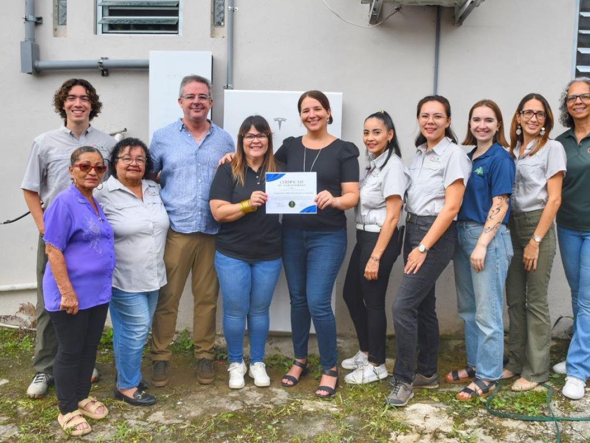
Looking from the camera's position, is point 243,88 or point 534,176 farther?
point 243,88

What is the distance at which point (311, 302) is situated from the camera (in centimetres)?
355

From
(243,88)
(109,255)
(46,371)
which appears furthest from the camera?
(243,88)

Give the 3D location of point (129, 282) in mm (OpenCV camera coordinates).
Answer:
(-1040, 388, 3309)

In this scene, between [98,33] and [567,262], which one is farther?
[98,33]

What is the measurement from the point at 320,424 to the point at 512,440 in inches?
44.8

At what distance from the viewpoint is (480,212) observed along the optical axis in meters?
3.24

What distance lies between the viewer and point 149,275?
3.35 meters

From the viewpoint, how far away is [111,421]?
10.8 feet

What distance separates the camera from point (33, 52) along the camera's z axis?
4.46m

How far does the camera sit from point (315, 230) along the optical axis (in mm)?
3478

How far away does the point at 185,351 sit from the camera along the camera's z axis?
4.40 m

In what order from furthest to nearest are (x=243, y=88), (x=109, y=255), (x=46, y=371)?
1. (x=243, y=88)
2. (x=46, y=371)
3. (x=109, y=255)

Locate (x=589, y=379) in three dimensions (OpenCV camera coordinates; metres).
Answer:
(2.17, 1.16, 3.72)

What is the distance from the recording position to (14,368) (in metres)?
4.14

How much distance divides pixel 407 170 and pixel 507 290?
1166 millimetres

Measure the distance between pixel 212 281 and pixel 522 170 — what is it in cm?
231

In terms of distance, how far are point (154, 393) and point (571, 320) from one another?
3481mm

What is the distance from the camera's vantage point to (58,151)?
3554 millimetres

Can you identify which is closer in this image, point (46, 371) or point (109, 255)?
point (109, 255)

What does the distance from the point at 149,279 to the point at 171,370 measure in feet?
3.47

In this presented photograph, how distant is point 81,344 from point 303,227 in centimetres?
153

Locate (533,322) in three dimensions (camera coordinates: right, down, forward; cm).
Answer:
(167, 70, 354)
